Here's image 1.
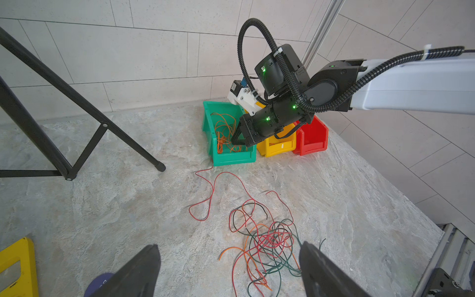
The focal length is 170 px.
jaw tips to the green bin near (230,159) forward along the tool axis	32 centimetres
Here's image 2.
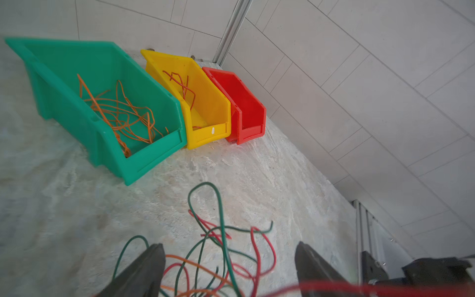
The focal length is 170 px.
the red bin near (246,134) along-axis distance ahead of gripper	30 centimetres
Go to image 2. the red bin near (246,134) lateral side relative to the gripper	right
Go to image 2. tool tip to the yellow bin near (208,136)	24 centimetres
